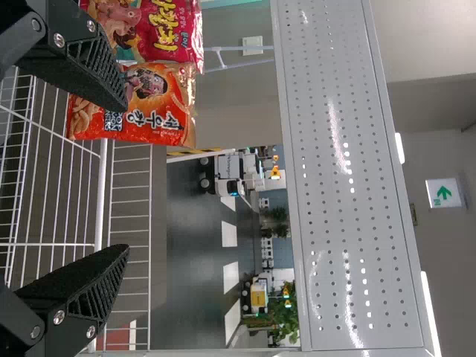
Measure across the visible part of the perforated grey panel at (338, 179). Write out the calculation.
Actual span ≈ 19.2 cm
Endpoints: (287, 184), (402, 173)
Span in pixels = √((402 − 287)² + (184 − 173)²) = 116 px
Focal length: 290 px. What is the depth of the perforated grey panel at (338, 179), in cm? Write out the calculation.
Distance from the camera = focal length × actual span / span in pixels = 290 × 19.2 / 116 = 48.0 cm
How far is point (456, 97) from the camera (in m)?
1.727
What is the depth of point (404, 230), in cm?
46.7
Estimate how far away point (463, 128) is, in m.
2.186
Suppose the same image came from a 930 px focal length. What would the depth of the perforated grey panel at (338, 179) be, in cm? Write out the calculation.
Distance from the camera = focal length × actual span / span in pixels = 930 × 19.2 / 116 = 153.9 cm
